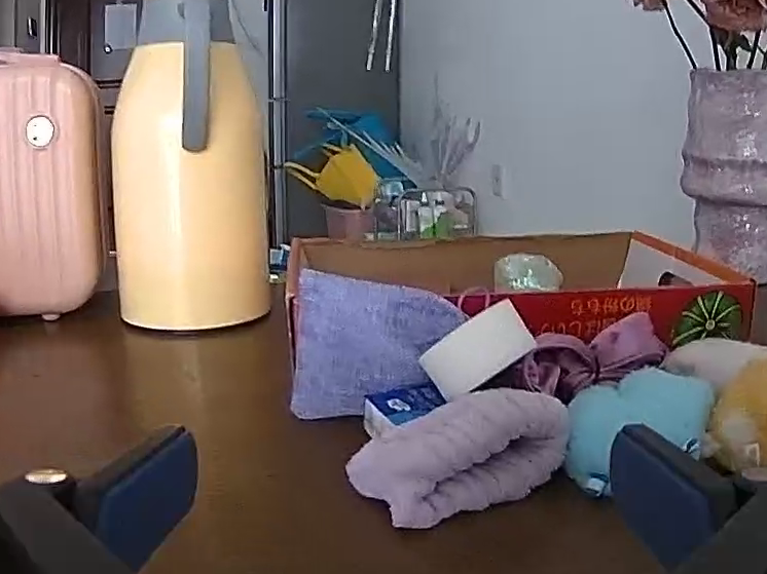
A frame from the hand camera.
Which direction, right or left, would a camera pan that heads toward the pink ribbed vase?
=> right
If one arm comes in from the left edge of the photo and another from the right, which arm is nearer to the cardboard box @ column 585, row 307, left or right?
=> right
